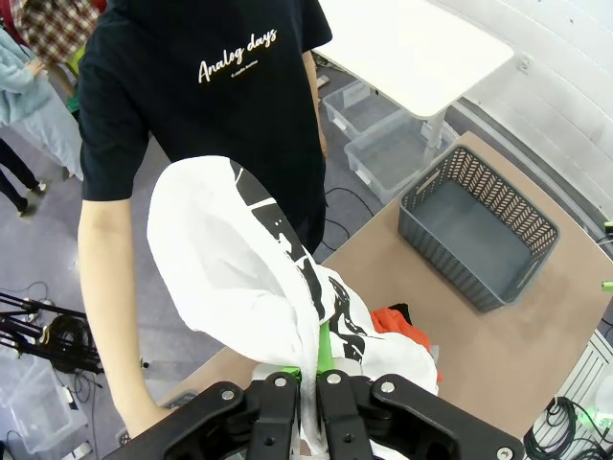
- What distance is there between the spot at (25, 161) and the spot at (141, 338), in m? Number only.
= 2.19
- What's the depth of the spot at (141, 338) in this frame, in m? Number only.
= 1.62
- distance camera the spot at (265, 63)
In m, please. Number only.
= 0.48
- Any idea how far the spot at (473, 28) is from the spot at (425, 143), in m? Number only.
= 0.74
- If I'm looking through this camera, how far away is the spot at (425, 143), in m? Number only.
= 1.75
